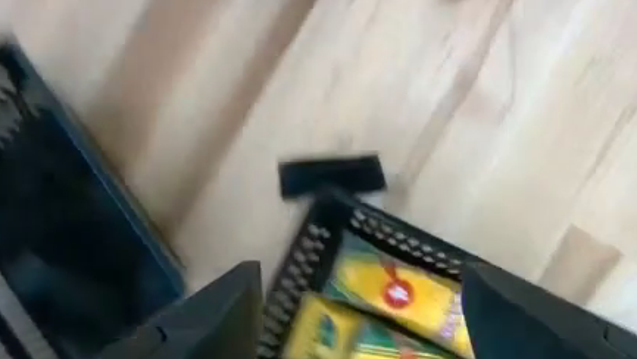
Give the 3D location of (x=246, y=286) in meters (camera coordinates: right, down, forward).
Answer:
(-0.014, 0.020, 0.089)

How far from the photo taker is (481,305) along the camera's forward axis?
3.71 inches

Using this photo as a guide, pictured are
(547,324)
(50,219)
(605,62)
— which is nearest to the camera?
(547,324)

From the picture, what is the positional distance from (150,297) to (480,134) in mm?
191

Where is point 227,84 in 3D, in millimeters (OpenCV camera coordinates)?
(-51, -53, 272)

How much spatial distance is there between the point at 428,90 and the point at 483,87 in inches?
1.16

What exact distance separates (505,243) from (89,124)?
242mm

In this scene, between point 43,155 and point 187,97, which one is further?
point 187,97

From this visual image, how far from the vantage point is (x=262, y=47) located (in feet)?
0.89

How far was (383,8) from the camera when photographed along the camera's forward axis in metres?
0.27

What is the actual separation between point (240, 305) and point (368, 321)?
0.15 metres

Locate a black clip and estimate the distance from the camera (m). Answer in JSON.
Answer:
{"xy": [331, 172], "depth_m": 0.249}

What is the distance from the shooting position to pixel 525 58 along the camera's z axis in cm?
26.3

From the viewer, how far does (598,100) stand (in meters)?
0.26

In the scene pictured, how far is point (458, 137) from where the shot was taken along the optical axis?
261mm

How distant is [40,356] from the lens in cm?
23.9

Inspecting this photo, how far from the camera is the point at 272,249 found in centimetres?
26.3
